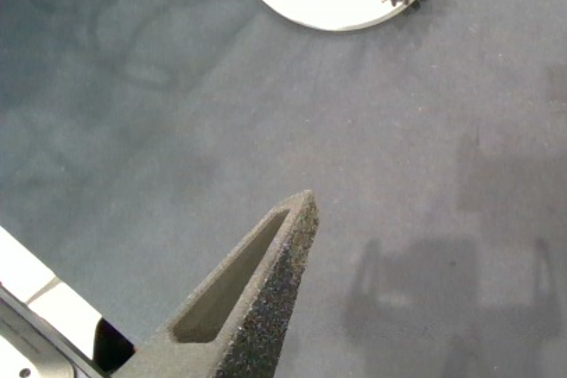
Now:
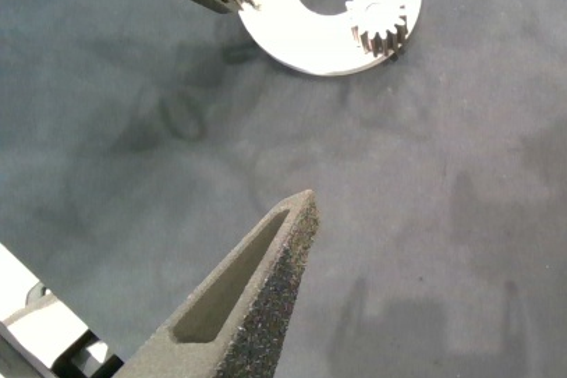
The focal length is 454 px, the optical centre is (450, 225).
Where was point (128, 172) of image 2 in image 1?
[128, 150]
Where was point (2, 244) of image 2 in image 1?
[6, 232]
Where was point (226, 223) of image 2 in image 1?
[237, 205]
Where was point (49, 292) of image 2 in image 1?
[58, 278]
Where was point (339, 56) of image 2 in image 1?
[351, 7]
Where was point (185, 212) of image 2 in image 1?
[193, 194]
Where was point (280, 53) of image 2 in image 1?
[283, 7]
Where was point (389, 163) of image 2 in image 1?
[413, 132]
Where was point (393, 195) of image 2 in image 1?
[419, 169]
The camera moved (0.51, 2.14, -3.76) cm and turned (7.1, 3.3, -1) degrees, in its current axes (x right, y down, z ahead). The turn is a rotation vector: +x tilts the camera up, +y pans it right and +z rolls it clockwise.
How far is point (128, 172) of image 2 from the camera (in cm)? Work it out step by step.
Same point in image 1: (128, 150)
Lens distortion: small
Without the rotation = (128, 150) rotated by (-7.1, -3.3, 1) degrees = (93, 199)
Disparity in x = 93 - 128 = -35 px
Pixels from centre = 93 - 450 = -357 px
Depth = (focal length · move right - pixels from centre · move ahead) / disparity = (454 · 0.51 - (-357) · (-3.76)) / (-35) = (231.54 - 1342.32) / (-35) = -1110.78 / (-35) = 31.7 cm
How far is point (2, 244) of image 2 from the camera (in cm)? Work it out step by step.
Same point in image 1: (6, 232)
Lens distortion: small
Without the rotation = (6, 232) rotated by (-7.1, -3.3, 1) degrees = (-53, 282)
Disparity in x = -53 - 2 = -55 px
Pixels from centre = -53 - 450 = -503 px
Depth = (focal length · move right - pixels from centre · move ahead) / disparity = (454 · 0.51 - (-503) · (-3.76)) / (-55) = (231.54 - 1891.28) / (-55) = -1659.74 / (-55) = 30.2 cm
